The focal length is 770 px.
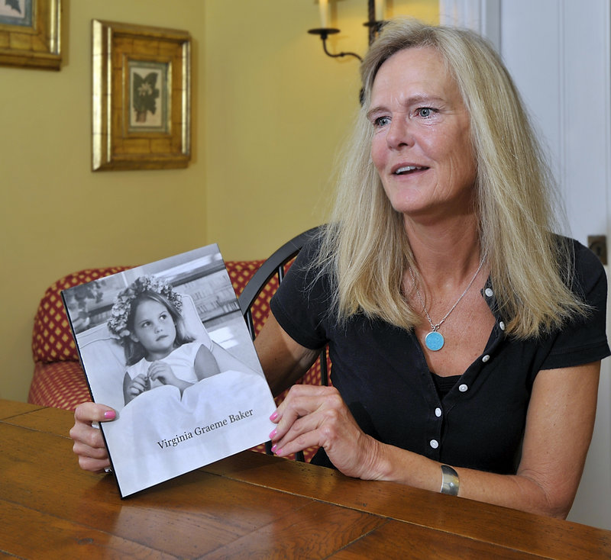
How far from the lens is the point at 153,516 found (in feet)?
2.95

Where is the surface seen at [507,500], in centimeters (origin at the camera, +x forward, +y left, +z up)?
(116, -30, -33)

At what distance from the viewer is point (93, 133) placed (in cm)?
310

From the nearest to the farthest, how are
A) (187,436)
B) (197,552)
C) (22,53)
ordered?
(197,552) < (187,436) < (22,53)

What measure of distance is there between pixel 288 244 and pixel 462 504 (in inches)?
33.7

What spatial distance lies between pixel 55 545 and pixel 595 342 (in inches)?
36.3

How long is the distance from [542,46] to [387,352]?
1.51 m

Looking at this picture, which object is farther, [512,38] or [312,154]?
[312,154]

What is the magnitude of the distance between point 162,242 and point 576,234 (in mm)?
1768

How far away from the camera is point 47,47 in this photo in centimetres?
291

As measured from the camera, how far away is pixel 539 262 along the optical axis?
136cm

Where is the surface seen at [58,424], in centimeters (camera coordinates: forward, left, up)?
(127, 41, -24)

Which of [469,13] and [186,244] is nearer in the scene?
[469,13]

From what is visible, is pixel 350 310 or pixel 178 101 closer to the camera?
pixel 350 310

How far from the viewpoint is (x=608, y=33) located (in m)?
2.28

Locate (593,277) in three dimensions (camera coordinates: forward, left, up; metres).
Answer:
(1.39, -0.52, 0.00)

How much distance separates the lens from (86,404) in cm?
103

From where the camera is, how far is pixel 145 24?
10.6ft

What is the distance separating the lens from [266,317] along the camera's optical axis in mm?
2811

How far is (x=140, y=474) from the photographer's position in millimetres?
971

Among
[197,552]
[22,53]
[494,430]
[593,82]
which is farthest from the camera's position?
[22,53]

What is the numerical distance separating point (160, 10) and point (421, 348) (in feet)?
8.07

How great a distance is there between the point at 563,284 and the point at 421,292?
25cm
